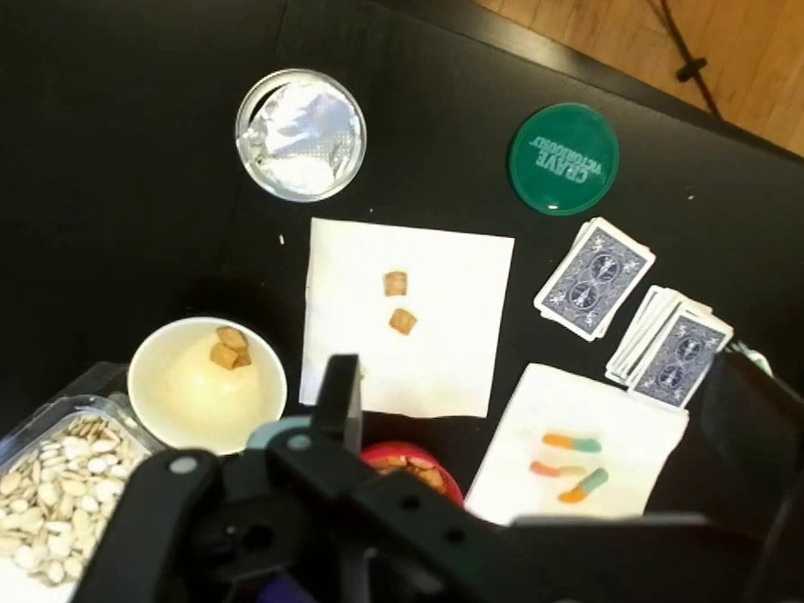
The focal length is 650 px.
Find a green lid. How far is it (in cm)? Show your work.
Location: (566, 148)
Edges: (563, 103), (563, 214)
Apparent size = 214 - 103 = 111 px
Physical size ≈ 8.7 cm
Depth = focal length * physical size / apparent size = 650 * 8.7 / 111 = 50.9 cm
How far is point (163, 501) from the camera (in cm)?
9.8
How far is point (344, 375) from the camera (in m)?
0.14
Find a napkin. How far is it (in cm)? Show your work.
Location: (425, 366)
Edges: (307, 311), (498, 330)
Apparent size = sqrt((498 - 307)^2 + (330 - 311)^2) = 192 px
Physical size ≈ 16.5 cm
Depth = focal length * physical size / apparent size = 650 * 16.5 / 192 = 55.9 cm
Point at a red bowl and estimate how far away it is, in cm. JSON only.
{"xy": [394, 448], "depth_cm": 56.5}
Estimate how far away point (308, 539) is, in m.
0.11
